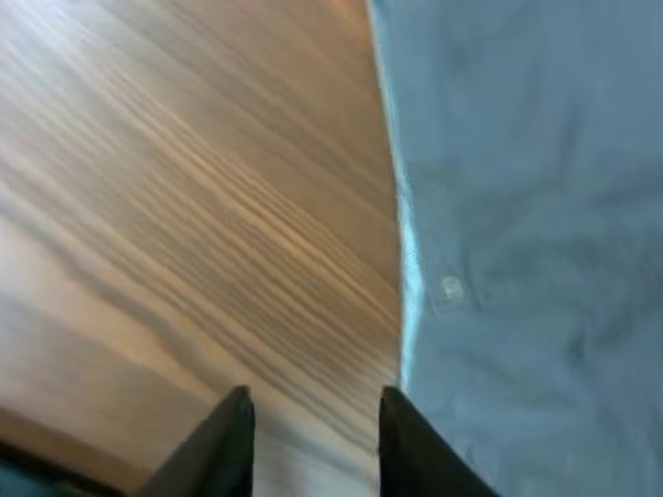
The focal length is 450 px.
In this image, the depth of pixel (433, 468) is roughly 2.4 in.
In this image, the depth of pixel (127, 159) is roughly 10.9 in.
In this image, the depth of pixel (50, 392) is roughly 11.2 in.
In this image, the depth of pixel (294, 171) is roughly 12.3 in.
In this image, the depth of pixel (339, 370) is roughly 13.7 in.
